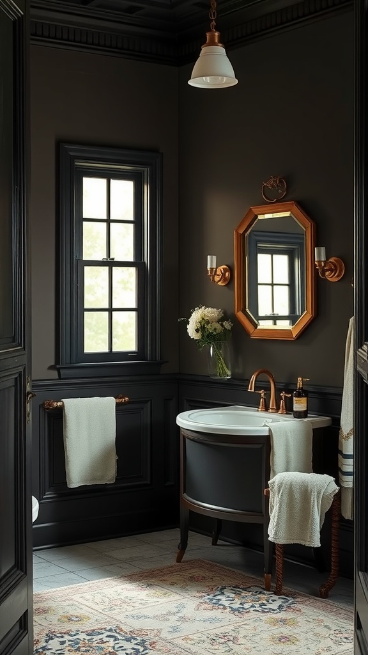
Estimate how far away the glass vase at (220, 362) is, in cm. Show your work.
Edges: (219, 341), (221, 379)
Physical size ≈ 22.7 cm
Size in pixels = sqrt((221 - 219)^2 + (379 - 341)^2) = 38 px
Focal length ≈ 830 px
Distance from the camera = focal length * physical size / size in pixels = 830 * 22.7 / 38 = 495.8 cm
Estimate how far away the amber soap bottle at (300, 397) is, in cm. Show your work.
Edges: (300, 377), (300, 419)
Physical size ≈ 21.6 cm
Size in pixels = 419 - 377 = 42 px
Distance from the camera = focal length * physical size / size in pixels = 830 * 21.6 / 42 = 426.9 cm
